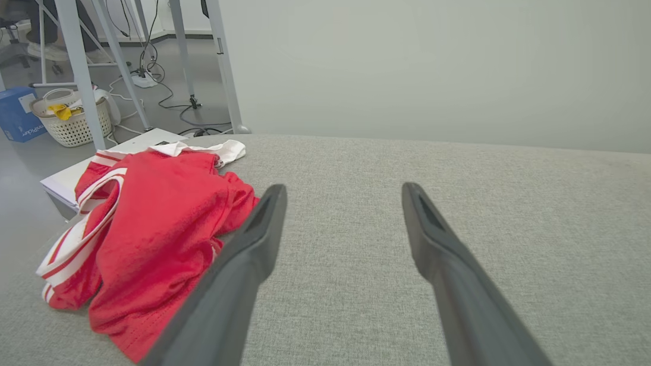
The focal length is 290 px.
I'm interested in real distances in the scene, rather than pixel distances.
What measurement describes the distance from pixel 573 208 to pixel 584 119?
0.400 metres

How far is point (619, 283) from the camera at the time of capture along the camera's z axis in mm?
219

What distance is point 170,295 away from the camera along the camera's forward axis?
0.207 metres

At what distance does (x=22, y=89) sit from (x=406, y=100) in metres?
1.389

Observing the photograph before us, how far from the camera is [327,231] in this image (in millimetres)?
271

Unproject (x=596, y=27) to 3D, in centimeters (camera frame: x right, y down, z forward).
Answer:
(46.6, -26.8, 45.6)

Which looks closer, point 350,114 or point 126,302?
point 126,302

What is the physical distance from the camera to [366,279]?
0.758 ft

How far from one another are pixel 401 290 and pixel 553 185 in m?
0.244

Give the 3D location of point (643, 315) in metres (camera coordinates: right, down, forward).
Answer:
(0.236, 0.099, 0.198)

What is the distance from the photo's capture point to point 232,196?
0.793 feet

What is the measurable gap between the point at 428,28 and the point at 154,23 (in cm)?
233.9

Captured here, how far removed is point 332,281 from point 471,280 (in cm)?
17.2

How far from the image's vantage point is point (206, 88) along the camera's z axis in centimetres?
151.5

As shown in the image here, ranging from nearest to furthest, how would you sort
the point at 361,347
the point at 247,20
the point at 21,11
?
the point at 361,347
the point at 247,20
the point at 21,11

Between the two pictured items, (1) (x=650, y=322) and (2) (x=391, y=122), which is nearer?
(1) (x=650, y=322)

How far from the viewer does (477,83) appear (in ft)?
1.798

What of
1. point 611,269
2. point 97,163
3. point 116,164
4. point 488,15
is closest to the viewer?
point 611,269

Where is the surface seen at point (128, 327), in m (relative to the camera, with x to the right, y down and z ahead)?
(-0.129, 0.095, 0.191)

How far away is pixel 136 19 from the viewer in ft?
6.541

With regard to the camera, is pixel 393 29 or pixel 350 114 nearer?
pixel 393 29

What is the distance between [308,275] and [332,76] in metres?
0.467

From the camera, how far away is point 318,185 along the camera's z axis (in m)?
0.330
